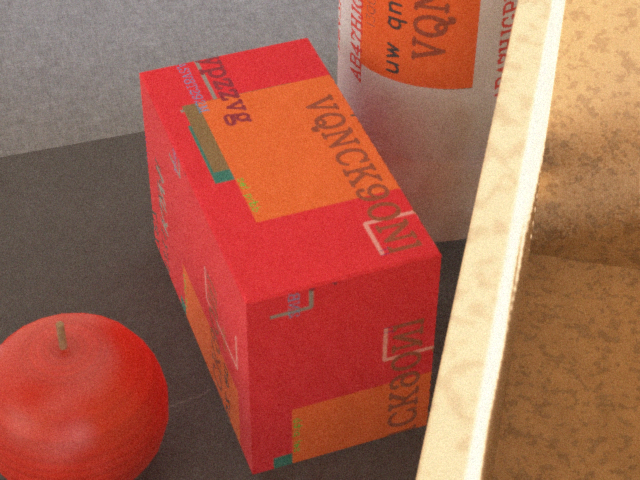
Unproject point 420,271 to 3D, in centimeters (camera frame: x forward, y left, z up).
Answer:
(45.0, -3.1, -1.0)

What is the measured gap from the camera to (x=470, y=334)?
233 millimetres

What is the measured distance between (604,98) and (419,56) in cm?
6.5

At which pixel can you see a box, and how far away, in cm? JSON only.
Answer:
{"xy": [290, 252], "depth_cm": 44.8}

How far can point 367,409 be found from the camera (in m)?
0.486

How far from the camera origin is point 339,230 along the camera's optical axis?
17.91 inches

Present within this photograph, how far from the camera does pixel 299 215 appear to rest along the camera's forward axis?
46.0cm

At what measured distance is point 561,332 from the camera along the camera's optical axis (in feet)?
1.745

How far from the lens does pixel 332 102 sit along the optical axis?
502mm

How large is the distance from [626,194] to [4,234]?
236 mm

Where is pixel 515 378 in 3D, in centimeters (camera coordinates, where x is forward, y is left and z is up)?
(51.6, -6.8, -4.8)

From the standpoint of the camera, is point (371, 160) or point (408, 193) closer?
point (371, 160)

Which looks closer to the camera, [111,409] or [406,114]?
[111,409]

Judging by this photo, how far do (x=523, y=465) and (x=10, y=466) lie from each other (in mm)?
166

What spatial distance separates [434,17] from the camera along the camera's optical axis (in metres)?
0.500

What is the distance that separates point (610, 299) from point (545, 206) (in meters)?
0.042

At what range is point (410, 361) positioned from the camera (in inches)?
18.78

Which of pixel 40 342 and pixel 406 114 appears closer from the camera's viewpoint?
pixel 40 342
